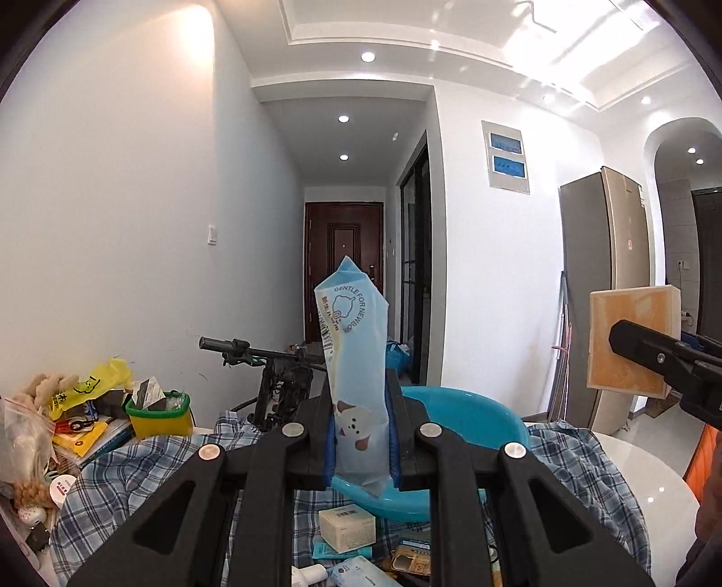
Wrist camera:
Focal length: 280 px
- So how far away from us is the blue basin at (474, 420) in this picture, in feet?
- roughly 1.5 ft
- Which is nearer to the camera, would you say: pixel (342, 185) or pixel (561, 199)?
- pixel (561, 199)
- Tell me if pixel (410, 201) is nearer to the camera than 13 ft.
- yes
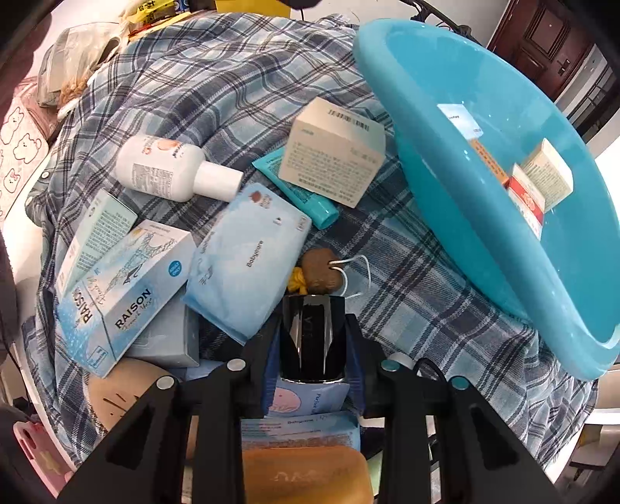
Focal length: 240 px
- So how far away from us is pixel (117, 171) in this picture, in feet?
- roughly 0.4 ft
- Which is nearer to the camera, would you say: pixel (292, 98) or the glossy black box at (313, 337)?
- the glossy black box at (313, 337)
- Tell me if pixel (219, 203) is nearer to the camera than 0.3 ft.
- no
